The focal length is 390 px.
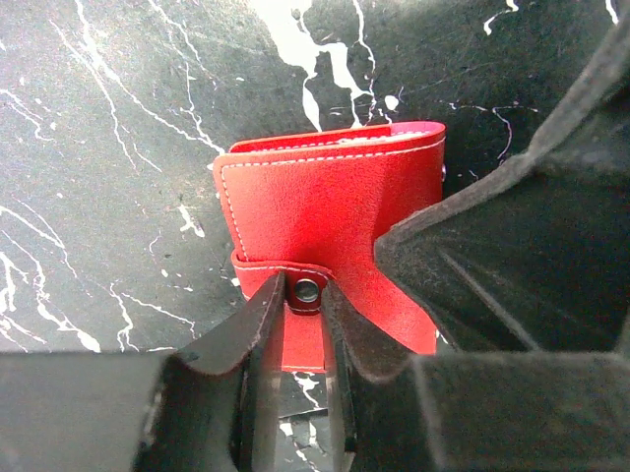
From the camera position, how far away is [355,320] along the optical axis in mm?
101

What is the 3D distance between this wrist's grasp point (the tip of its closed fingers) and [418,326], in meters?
0.050

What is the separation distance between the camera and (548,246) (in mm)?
76

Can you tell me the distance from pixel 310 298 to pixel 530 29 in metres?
0.113

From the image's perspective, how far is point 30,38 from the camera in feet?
0.417

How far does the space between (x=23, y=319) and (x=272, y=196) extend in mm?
162

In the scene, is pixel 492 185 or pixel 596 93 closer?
pixel 596 93

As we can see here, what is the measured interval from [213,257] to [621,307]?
13.9cm

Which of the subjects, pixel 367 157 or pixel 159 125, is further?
pixel 159 125

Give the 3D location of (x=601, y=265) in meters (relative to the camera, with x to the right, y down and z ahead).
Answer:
(0.053, 0.005, 0.068)

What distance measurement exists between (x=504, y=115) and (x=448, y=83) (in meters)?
0.023

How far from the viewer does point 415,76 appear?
124mm

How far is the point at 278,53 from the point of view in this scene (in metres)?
0.124

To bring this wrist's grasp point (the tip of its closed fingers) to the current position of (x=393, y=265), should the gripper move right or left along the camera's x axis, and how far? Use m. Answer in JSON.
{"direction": "right", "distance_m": 0.027}

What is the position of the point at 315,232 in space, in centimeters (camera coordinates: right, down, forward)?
(0.3, -0.2, 13.4)

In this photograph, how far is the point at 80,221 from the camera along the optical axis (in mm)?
164

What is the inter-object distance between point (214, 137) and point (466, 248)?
3.72 inches

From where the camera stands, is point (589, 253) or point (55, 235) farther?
point (55, 235)

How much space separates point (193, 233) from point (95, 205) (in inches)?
1.63

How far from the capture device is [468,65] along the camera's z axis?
0.121 m

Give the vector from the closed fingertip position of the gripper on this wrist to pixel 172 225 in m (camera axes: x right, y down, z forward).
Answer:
(-0.055, -0.024, 0.012)

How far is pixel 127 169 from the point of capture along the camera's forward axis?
14.9 centimetres

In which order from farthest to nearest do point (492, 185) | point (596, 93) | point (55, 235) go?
point (55, 235)
point (492, 185)
point (596, 93)

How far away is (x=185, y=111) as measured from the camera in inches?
5.34

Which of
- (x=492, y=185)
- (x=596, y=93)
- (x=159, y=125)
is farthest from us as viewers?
(x=159, y=125)

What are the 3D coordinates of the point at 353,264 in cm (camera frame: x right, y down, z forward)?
(1.7, 0.9, 13.9)

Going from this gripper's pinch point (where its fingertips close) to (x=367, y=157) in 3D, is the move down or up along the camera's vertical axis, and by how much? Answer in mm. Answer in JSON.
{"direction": "up", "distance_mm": 43}
